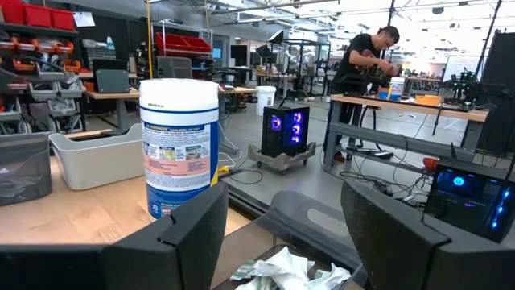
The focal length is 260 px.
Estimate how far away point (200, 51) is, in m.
3.84
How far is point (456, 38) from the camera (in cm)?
438.1
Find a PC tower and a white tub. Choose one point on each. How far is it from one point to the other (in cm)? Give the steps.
PC tower: at (285, 119), depth ≈ 236.4 cm
White tub: at (99, 162), depth ≈ 49.1 cm
Gap in the image plane ≈ 60.6 cm
Depth gap = 236.4 − 49.1 = 187.3 cm
Straight-line distance = √(gap in the image plane² + depth gap²) = √(60.6² + 187.3²) = 196.9 cm
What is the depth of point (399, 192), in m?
2.29
